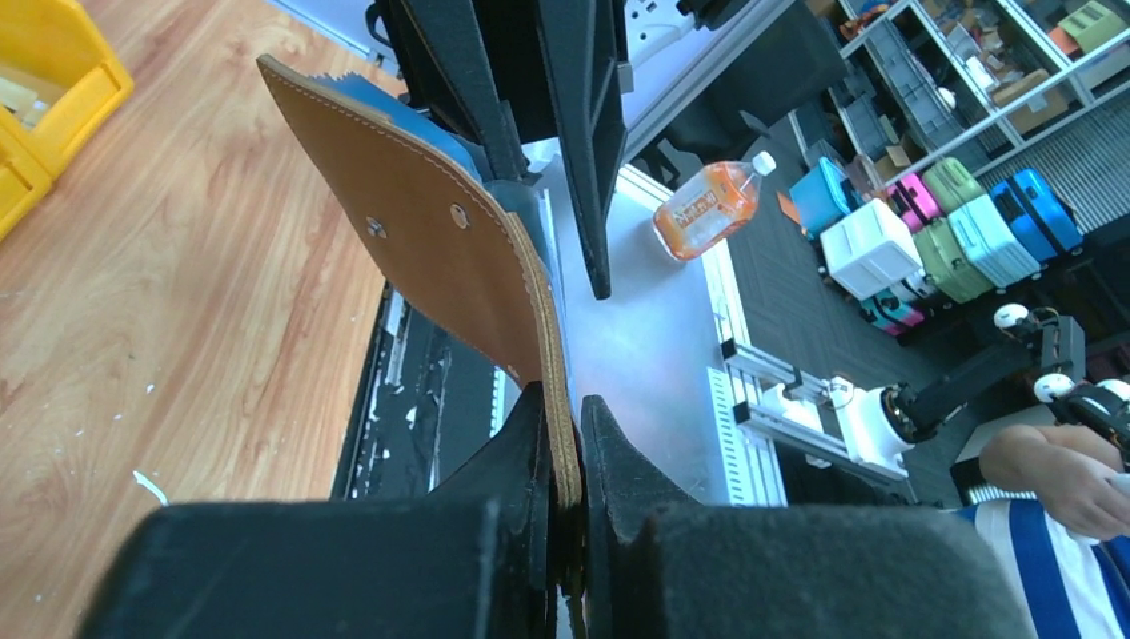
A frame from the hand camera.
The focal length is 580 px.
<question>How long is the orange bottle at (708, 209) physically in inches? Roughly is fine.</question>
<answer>8 inches</answer>
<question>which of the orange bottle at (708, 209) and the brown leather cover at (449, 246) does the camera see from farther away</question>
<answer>the orange bottle</answer>
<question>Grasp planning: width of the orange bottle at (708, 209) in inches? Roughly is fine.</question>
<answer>4 inches</answer>
